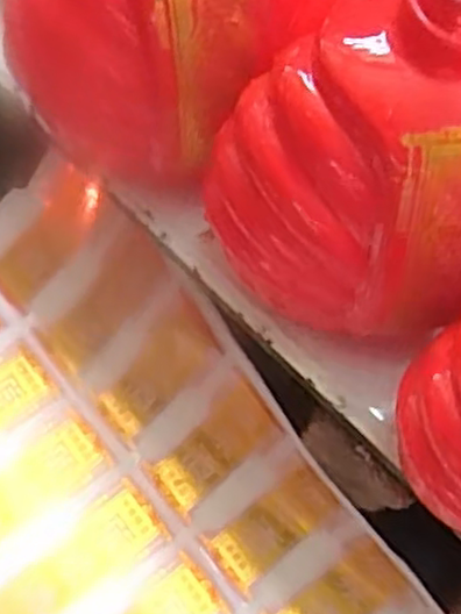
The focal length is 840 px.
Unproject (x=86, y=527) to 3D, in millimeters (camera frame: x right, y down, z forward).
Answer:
(-71, 109, 419)

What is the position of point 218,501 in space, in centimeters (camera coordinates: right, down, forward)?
(-0.6, 9.6, 41.7)

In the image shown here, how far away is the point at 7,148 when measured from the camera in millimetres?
476

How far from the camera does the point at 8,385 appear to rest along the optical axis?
0.442 m

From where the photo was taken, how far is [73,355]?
1.455 feet

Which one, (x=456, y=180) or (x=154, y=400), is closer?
(x=456, y=180)

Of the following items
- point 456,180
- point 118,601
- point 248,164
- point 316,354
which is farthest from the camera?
point 118,601

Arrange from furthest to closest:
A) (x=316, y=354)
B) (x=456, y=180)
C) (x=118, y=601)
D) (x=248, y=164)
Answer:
(x=118, y=601) > (x=316, y=354) > (x=248, y=164) > (x=456, y=180)

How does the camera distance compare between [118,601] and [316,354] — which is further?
[118,601]

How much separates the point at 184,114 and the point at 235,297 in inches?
2.93

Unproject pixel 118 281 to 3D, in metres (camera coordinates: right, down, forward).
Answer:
(-0.057, -0.013, 0.431)

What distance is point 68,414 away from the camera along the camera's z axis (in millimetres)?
438

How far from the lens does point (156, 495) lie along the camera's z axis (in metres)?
0.423

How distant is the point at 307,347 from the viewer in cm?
32.7

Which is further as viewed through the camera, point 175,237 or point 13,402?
point 13,402

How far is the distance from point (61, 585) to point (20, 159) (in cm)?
23.1

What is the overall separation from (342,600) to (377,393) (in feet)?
0.446

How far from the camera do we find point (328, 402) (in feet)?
1.051

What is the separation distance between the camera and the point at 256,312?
1.085ft

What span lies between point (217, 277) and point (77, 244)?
128mm

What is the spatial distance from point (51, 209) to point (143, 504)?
0.160m

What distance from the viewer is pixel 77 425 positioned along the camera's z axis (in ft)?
1.430

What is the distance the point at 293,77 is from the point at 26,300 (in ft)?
0.827
